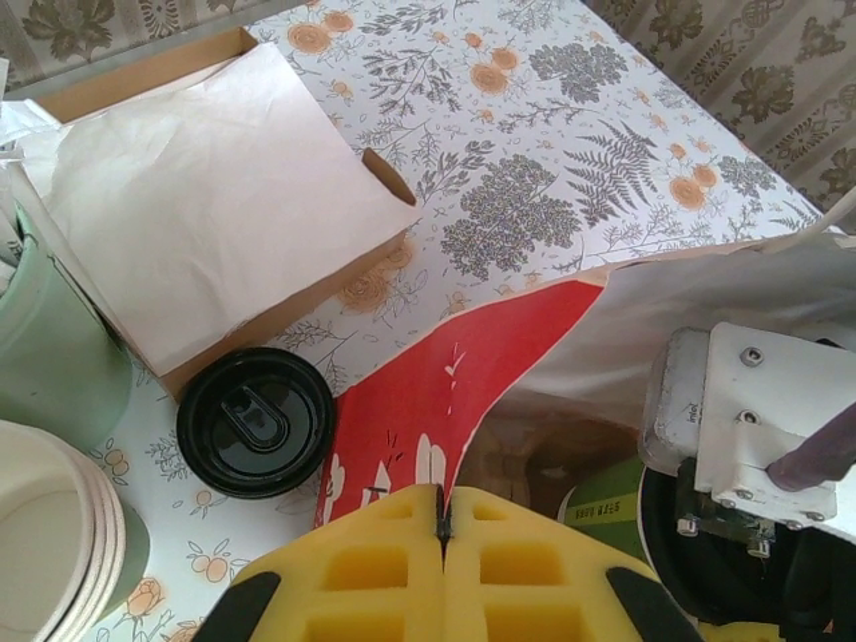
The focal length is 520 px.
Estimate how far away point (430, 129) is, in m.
0.487
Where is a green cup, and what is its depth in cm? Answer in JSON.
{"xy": [63, 368], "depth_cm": 24.3}
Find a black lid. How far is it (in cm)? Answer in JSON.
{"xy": [257, 413], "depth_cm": 32.6}
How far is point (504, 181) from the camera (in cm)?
48.5
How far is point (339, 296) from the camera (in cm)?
39.5
